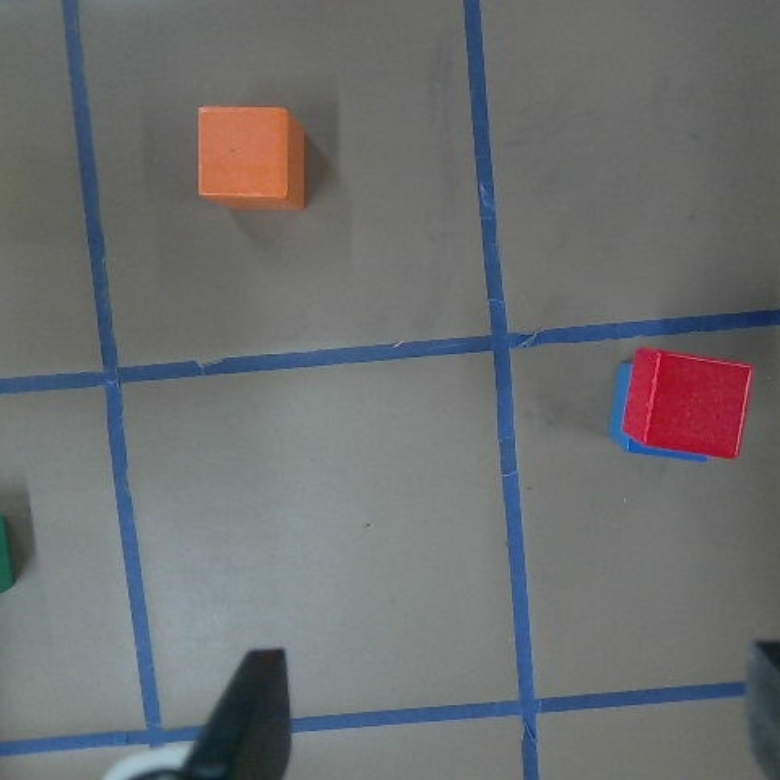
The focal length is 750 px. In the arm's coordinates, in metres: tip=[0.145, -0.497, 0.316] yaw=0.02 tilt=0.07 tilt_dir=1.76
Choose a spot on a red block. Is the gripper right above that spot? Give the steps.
Red block: pixel (689, 405)
Going straight down, the gripper lands at: (484, 467)
Offset right in the picture: about 0.103 m
Offset up in the picture: about 0.043 m
Picture right, in the arm's axes = (cos(yaw), sin(yaw)) = (cos(0.02), sin(0.02)) = (1.000, 0.020)
Picture up, in the arm's axes = (-sin(yaw), cos(yaw)) = (-0.020, 1.000)
Move = offset right * picture right + offset up * picture up = 0.103 * (1.000, 0.020) + 0.043 * (-0.020, 1.000) = (0.102, 0.045) m
Goal = tip + move = (0.145, -0.497) + (0.102, 0.045) = (0.247, -0.452) m
Distance to move = sqrt(0.102^2 + 0.045^2) = 0.111 m
Lined up (within 0.02 m)? 0.111 >= 0.02, so no
